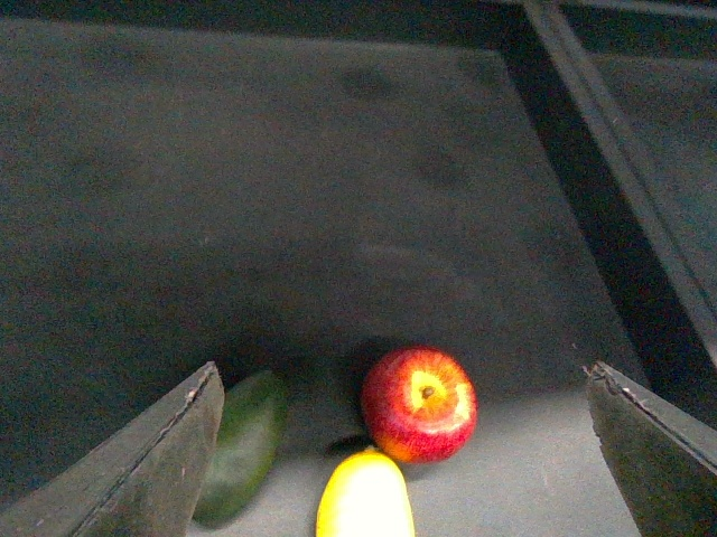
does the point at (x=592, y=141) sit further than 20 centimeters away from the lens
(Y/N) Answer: Y
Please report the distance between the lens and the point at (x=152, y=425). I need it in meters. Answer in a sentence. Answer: Seen from the camera, the point at (x=152, y=425) lies at a depth of 0.076 meters.
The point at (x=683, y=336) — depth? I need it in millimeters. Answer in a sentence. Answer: The point at (x=683, y=336) appears at a camera distance of 367 millimeters.
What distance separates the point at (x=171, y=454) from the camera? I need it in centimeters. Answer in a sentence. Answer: From where the picture was taken, the point at (x=171, y=454) is about 7.8 centimeters away.
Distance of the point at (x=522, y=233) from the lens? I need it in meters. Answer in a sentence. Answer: From where the picture was taken, the point at (x=522, y=233) is about 0.450 meters away.
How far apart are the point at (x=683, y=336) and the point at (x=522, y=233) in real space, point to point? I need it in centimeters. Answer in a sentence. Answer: Measured point to point, the point at (x=683, y=336) and the point at (x=522, y=233) are 16.3 centimeters apart.
